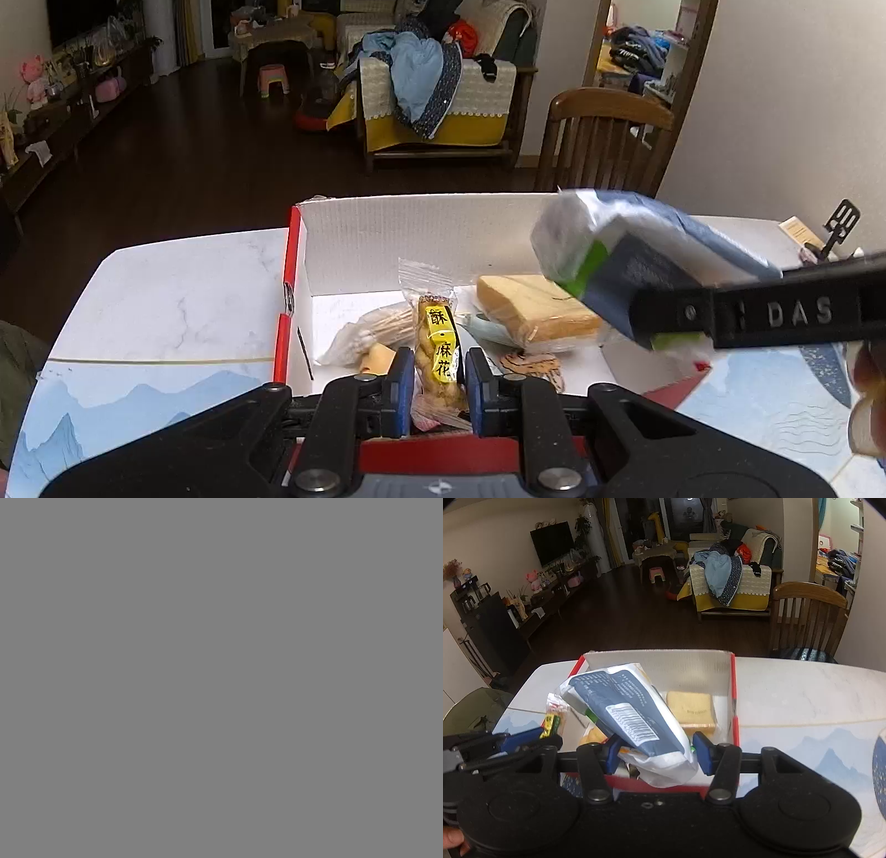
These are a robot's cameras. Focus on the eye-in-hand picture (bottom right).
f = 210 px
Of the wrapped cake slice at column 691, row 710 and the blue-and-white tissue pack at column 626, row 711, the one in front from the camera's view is the blue-and-white tissue pack.
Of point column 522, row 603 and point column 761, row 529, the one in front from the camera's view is point column 761, row 529.
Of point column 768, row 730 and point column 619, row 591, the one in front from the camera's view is point column 768, row 730.
